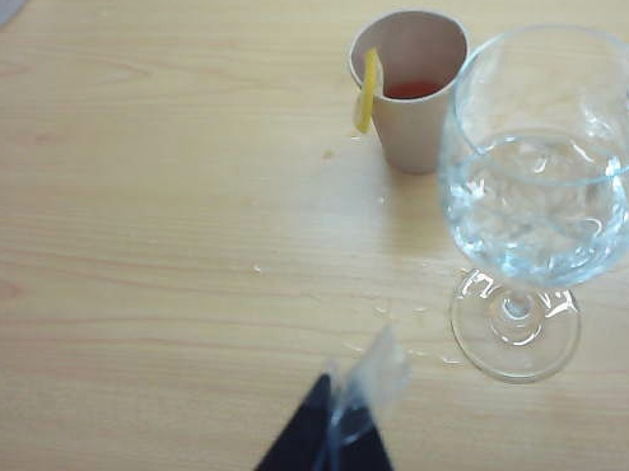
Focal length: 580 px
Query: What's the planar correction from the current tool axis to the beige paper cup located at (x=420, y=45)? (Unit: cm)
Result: Right by 2.5 centimetres, down by 3.4 centimetres.
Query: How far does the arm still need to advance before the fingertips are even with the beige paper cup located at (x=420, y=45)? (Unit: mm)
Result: 305 millimetres.
